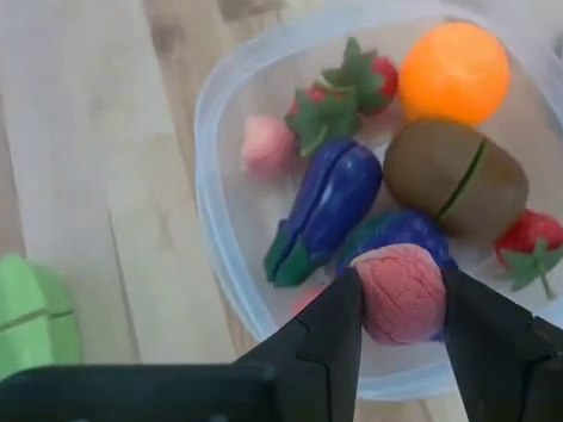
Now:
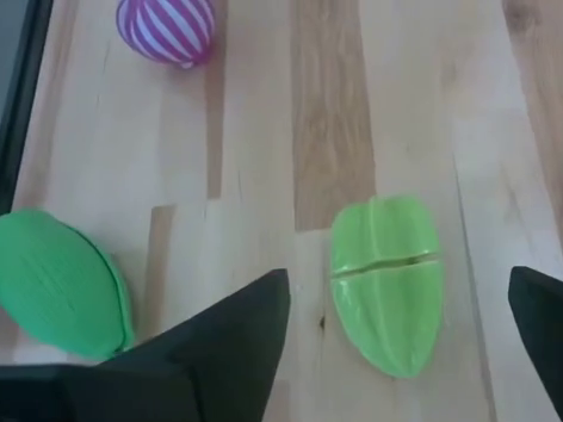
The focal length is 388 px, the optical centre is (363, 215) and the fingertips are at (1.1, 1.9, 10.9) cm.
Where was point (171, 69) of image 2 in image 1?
out of view
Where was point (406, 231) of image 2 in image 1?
out of view
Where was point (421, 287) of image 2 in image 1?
[19, 350]
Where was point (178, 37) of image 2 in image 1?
out of view
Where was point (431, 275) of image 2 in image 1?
[30, 336]
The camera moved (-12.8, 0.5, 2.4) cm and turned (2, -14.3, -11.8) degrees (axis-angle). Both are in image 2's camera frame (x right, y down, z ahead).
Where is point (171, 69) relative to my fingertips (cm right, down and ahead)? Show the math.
Same point in image 1: out of view, so can't triangulate
Depth ≈ 25.7 cm
Right of the camera ≈ -12.9 cm
Down from the camera ≈ -9.8 cm
From the fingertips = (right, down, depth) − fingertips = (-12.9, -9.8, 25.7) − (1.1, 1.9, 10.9) = (-14.0, -11.7, 14.8) cm
Between the fingers? no
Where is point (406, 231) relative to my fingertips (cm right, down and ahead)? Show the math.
Same point in image 1: out of view, so can't triangulate
Depth ≈ 16.2 cm
Right of the camera = (x − centre x) × depth ÷ focal length = (406 − 363) × 16.2 ÷ 388 = 1.8 cm
Down from the camera = (y − centre y) × depth ÷ focal length = (231 − 215) × 16.2 ÷ 388 = 0.7 cm
From the fingertips = (right, down, depth) − fingertips = (1.8, 0.7, 16.2) − (1.1, 1.9, 10.9) = (0.7, -1.2, 5.3) cm
Between the fingers? no
